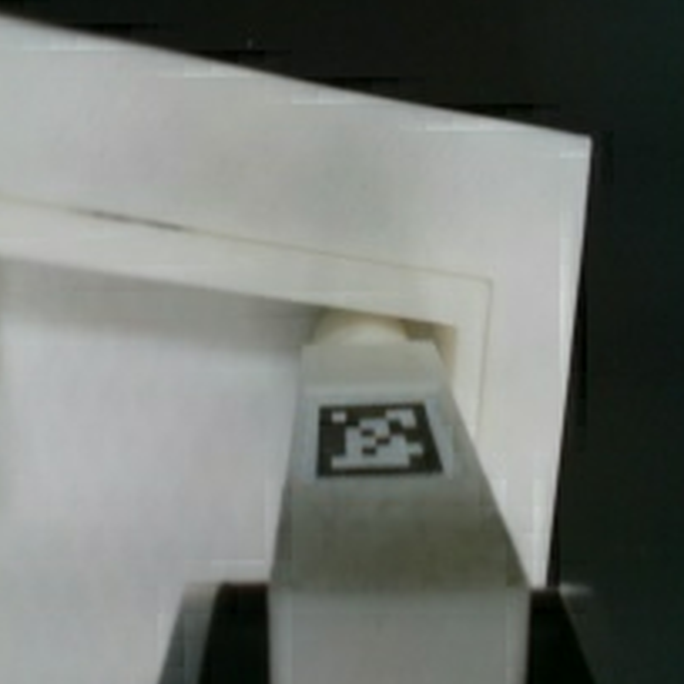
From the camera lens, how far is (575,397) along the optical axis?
0.157 metres

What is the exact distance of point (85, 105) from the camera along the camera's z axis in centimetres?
11.2

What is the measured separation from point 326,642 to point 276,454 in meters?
0.092

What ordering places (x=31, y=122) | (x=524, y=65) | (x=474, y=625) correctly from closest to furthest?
(x=474, y=625), (x=31, y=122), (x=524, y=65)

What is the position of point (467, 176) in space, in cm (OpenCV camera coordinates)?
(2.8, -2.1, 11.8)

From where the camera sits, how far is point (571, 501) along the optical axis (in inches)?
6.35

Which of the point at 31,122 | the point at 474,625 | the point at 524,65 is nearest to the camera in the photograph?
the point at 474,625

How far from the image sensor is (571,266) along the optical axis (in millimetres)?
122

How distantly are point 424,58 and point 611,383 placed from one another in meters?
0.078

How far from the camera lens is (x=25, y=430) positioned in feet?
0.484

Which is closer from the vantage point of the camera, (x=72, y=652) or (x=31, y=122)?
(x=31, y=122)

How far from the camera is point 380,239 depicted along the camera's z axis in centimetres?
11.9

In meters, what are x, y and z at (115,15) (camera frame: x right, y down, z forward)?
(-0.058, -0.047, 0.137)

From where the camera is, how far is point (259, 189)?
0.116 metres

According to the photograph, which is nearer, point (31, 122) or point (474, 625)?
point (474, 625)

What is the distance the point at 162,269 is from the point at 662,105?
0.135 meters

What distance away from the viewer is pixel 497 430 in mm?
126

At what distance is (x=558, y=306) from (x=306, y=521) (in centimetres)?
7.8

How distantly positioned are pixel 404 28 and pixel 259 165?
50 millimetres

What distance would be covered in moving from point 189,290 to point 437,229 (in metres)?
0.068

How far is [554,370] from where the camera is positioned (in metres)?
0.125

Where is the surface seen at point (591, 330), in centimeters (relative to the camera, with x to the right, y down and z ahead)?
(7.3, -0.2, 15.4)
